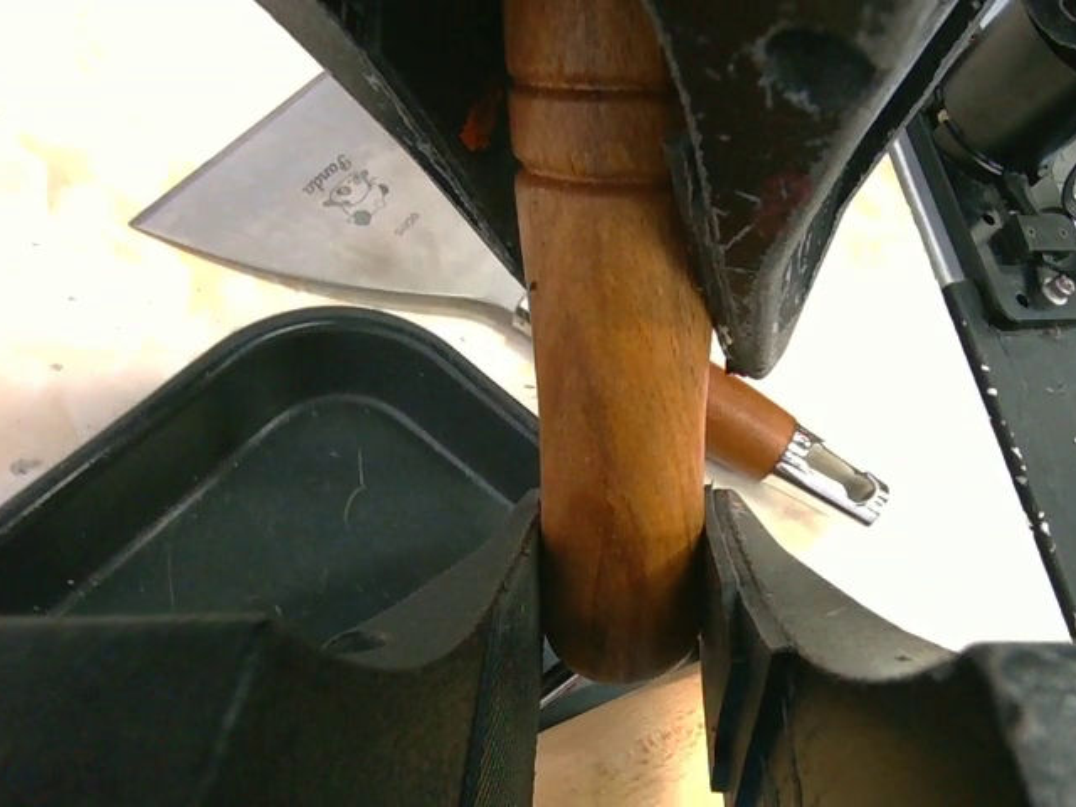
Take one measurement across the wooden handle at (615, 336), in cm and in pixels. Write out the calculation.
Actual size ≈ 2.4 cm
Opposite edges: (535, 342), (711, 330)
Size in pixels = √((711 − 535)² + (342 − 330)²) = 176 px
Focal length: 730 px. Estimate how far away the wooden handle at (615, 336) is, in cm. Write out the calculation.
Depth = focal length × actual size ÷ size in pixels = 730 × 2.4 ÷ 176 = 10.0 cm
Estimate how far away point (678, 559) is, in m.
0.12
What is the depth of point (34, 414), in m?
0.17
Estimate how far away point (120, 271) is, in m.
0.19
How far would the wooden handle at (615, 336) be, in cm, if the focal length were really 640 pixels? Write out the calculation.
Depth = focal length × actual size ÷ size in pixels = 640 × 2.4 ÷ 176 = 8.7 cm
